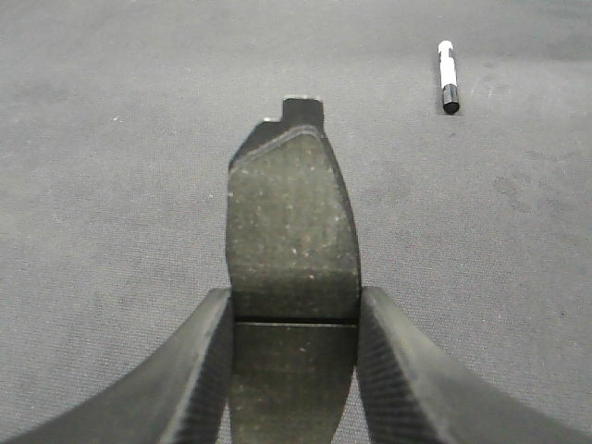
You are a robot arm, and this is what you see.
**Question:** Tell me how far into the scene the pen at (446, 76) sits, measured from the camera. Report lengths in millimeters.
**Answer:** ~531mm

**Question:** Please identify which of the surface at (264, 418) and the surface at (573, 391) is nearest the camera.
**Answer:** The surface at (264, 418)

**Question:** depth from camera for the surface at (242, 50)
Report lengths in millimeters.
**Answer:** ~626mm

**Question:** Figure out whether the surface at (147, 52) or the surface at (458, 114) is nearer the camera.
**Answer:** The surface at (458, 114)

